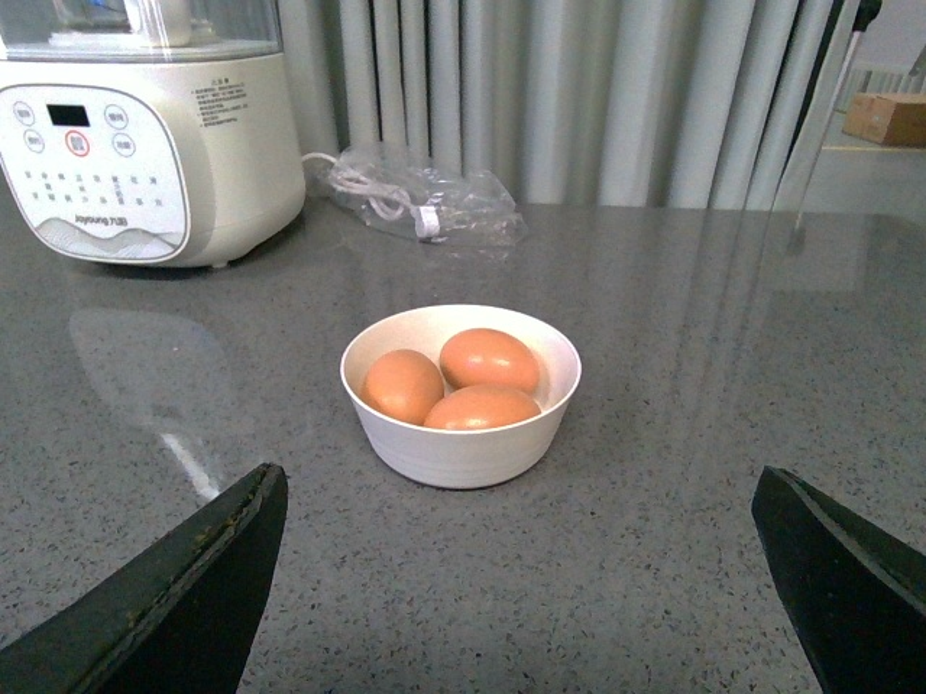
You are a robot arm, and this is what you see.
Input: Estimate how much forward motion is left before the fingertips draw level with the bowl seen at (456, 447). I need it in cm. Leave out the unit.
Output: 11.6
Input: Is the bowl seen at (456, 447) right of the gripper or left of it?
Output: left
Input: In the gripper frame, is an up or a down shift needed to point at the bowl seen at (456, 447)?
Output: down
